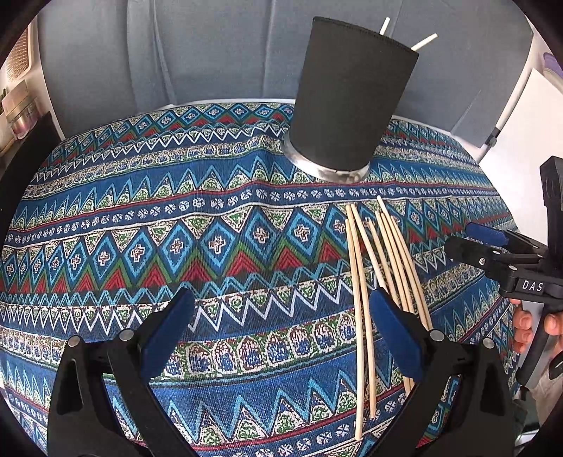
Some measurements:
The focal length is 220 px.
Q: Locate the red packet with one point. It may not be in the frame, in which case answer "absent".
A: absent
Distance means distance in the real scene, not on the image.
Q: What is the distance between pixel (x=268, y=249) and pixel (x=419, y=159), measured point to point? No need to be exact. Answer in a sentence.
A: Taking depth into account, pixel (x=268, y=249) and pixel (x=419, y=159) are 31cm apart.
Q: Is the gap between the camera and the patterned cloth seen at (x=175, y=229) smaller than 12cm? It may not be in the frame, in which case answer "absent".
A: nope
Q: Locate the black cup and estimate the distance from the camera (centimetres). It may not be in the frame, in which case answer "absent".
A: (x=347, y=95), 16cm
